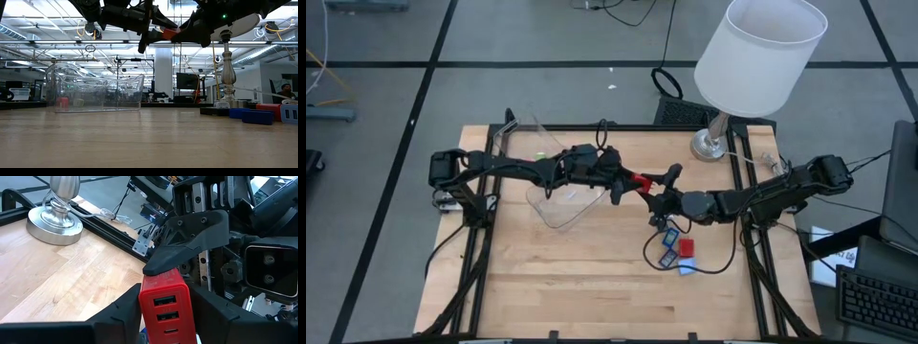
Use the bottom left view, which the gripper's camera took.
The gap between the jaw tips and the USB ports at (x=164, y=301) is about 0.027 metres.
